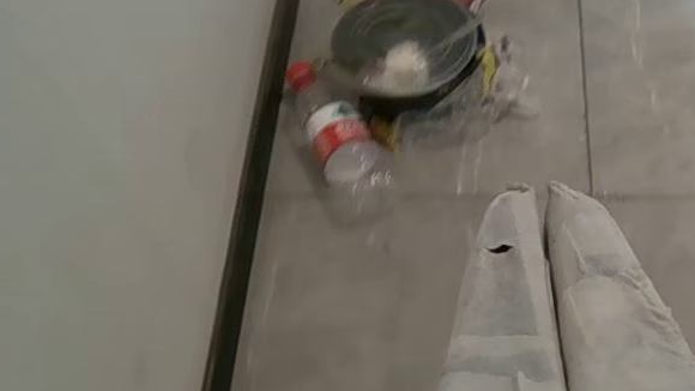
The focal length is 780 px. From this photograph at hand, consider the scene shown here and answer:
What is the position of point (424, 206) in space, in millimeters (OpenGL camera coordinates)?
(86, -14, -856)

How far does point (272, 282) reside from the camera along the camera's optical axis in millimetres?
835

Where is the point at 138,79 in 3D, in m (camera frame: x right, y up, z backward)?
(-0.156, 0.086, -0.634)

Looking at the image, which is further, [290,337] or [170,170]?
[290,337]

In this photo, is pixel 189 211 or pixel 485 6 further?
pixel 485 6

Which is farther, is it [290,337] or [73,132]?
[290,337]

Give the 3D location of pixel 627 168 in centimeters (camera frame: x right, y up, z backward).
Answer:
(31.3, 3.0, -84.2)

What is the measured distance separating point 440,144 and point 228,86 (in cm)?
24.1

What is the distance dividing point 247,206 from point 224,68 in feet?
0.480

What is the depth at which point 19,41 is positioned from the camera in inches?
19.18

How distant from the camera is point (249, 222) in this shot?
865mm

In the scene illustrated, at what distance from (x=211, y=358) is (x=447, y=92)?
373mm

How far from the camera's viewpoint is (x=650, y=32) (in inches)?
37.28

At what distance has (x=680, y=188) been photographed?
2.681ft

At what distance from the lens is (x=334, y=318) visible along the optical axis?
0.800 metres

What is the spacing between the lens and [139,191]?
0.633 metres

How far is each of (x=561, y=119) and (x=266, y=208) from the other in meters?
0.352

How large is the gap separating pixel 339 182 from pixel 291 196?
6.8cm

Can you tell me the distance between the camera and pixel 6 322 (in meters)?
0.467

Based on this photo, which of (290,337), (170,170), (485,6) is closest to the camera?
(170,170)

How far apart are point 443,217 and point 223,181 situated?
0.232 metres

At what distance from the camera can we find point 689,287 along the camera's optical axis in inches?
29.57

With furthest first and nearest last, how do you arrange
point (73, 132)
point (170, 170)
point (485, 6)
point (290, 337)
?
point (485, 6) → point (290, 337) → point (170, 170) → point (73, 132)
